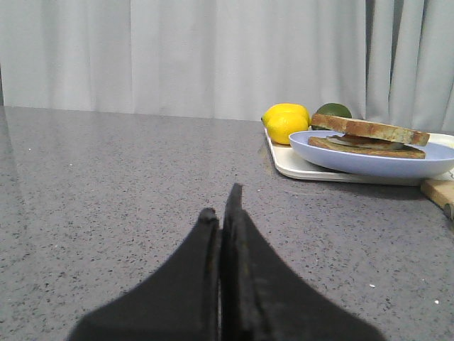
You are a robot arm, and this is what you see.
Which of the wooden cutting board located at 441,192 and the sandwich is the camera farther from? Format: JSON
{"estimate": "sandwich"}
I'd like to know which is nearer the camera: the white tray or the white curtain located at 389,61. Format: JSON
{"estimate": "white tray"}
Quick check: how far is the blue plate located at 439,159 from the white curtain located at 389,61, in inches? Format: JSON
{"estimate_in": 13.4}
